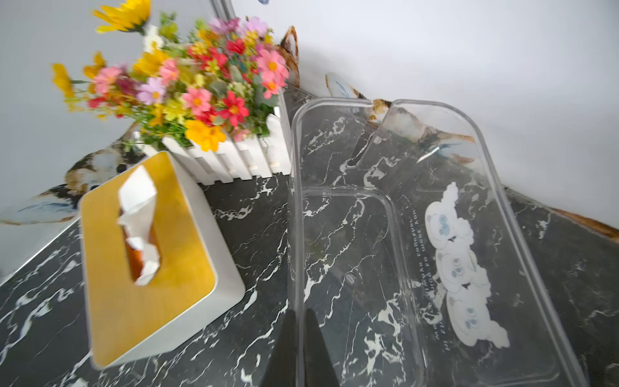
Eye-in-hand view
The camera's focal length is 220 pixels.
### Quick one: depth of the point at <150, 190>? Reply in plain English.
Approximately 241 mm.

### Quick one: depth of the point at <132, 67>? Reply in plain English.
Approximately 259 mm.

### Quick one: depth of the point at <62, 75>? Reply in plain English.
Approximately 249 mm.

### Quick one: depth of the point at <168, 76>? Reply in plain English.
Approximately 237 mm.

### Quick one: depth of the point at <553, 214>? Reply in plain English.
Approximately 291 mm.

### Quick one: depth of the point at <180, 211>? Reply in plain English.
Approximately 258 mm.

